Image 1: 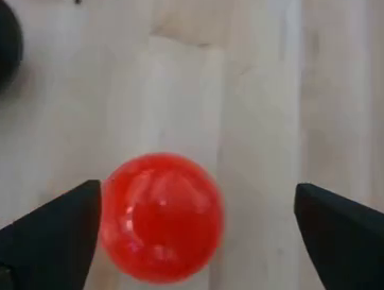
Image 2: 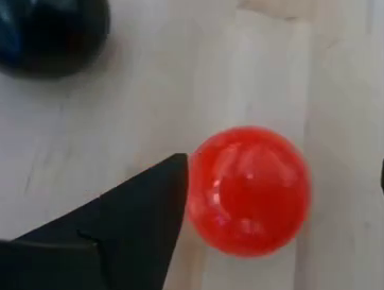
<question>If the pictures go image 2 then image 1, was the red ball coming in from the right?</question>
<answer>yes</answer>
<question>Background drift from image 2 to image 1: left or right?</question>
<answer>left</answer>
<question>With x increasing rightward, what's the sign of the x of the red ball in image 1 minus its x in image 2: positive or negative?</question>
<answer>negative</answer>
